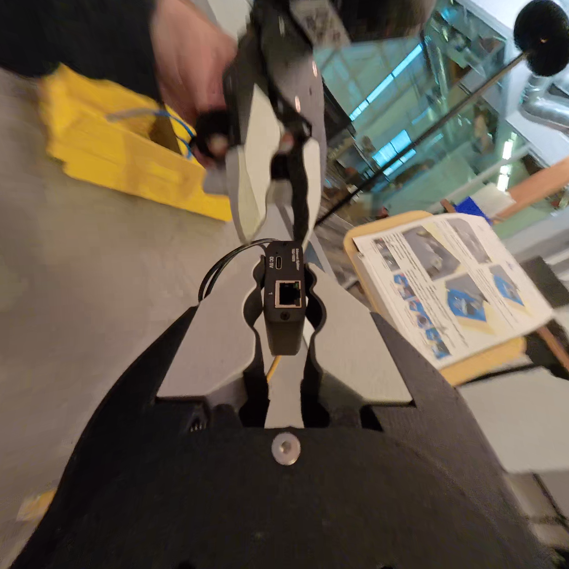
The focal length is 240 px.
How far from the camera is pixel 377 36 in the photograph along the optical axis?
0.15 metres

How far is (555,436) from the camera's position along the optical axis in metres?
3.18

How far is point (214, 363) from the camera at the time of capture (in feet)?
0.23

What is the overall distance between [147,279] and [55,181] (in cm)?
16.0

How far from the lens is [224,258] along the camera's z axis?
1.159 feet

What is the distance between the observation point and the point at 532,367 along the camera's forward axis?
1434 mm

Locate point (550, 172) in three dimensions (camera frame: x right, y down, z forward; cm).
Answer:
(222.8, -94.0, 200.0)

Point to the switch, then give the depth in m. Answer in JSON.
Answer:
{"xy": [284, 303], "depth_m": 0.120}

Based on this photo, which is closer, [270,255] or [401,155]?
[270,255]

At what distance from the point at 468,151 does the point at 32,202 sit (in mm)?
5705

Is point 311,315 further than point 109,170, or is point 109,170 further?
point 109,170

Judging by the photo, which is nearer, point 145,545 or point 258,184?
point 145,545

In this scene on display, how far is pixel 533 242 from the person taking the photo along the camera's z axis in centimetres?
297.9

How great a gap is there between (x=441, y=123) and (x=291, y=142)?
1965mm

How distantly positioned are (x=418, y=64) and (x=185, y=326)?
6.70 metres

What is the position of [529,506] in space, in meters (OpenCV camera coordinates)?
(3.555, 3.211, 3.461)

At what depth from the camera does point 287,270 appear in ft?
0.42

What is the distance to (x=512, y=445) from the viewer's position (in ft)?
11.26
